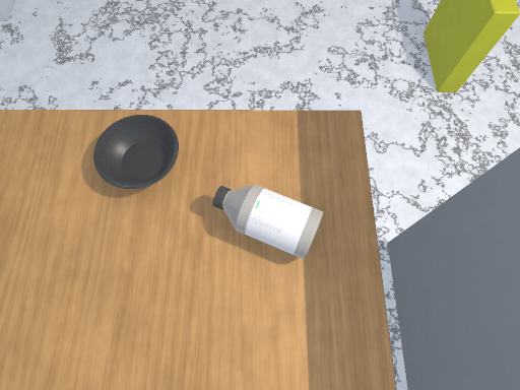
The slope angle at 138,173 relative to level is 1 deg.
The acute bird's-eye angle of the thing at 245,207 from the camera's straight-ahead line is 66 deg.
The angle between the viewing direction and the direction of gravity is 22 deg.
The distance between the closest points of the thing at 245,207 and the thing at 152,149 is 7.6 centimeters.
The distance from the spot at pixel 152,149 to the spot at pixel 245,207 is 19.4 centimeters.
